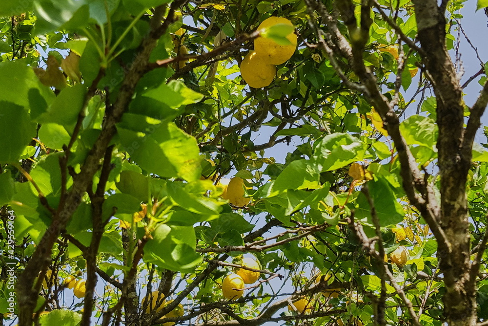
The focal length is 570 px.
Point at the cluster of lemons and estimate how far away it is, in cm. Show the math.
Pixel: (267, 55)
Endpoints: (249, 85), (287, 19)
Apparent size = √((287 - 249)² + (85 - 19)²) = 76 px
Actual size ≈ 12.7 cm
Distance from the camera = focal length × actual size / apparent size = 570 × 12.7 / 76 = 95.2 cm
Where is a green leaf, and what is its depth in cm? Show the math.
Pixel: (161, 148)
Endpoints: (117, 126), (200, 169)
Apparent size = √((200 - 117)² + (169 - 126)²) = 93 px
Actual size ≈ 8.3 cm
Distance from the camera = focal length × actual size / apparent size = 570 × 8.3 / 93 = 50.9 cm
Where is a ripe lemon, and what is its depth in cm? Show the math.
Pixel: (273, 47)
Endpoints: (271, 17), (278, 64)
Apparent size = √((278 - 271)² + (64 - 17)²) = 48 px
Actual size ≈ 7.6 cm
Distance from the camera = focal length × actual size / apparent size = 570 × 7.6 / 48 = 90.2 cm
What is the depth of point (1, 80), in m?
0.504
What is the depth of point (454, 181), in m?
0.669
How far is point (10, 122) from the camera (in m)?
0.519
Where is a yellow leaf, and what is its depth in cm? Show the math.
Pixel: (51, 74)
Endpoints: (47, 56), (61, 89)
Apparent size = √((61 - 47)² + (89 - 56)²) = 36 px
Actual size ≈ 3.4 cm
Distance from the camera = focal length × actual size / apparent size = 570 × 3.4 / 36 = 53.8 cm
